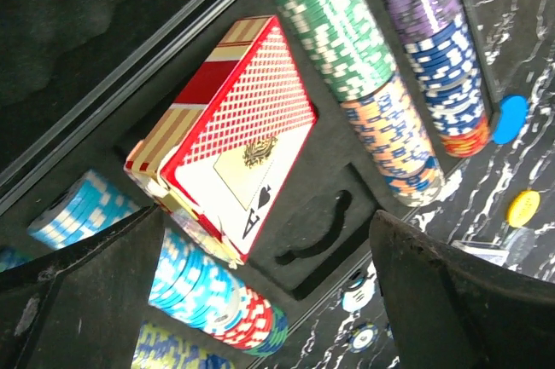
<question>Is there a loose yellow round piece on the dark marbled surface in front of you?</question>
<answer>Yes, a yellow round piece is lying on the dark marbled surface.</answer>
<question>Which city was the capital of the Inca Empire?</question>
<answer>Cusco was the capital of the Inca Empire.</answer>
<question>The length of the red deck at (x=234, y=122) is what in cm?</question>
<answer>9.0</answer>
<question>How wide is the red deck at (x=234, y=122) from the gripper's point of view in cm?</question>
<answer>6.3</answer>
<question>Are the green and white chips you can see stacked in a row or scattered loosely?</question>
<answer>They are stacked together in a row.</answer>
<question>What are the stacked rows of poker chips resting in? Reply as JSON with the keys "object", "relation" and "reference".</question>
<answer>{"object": "rows of poker chips", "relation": "in", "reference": "black case"}</answer>
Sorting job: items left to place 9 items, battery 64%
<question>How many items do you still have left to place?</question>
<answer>I have 9 items left to place.</answer>
